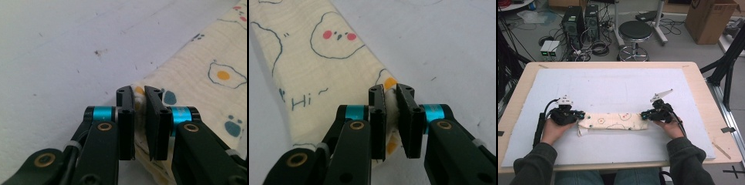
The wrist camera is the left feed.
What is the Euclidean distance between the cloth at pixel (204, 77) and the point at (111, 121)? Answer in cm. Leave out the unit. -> 9.6
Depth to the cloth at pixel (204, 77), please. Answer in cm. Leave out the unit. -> 13.4
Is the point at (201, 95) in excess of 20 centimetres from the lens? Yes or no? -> No
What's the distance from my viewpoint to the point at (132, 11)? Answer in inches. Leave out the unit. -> 7.9
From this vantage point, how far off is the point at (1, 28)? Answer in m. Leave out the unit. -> 0.158
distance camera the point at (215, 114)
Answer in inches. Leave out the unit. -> 4.3
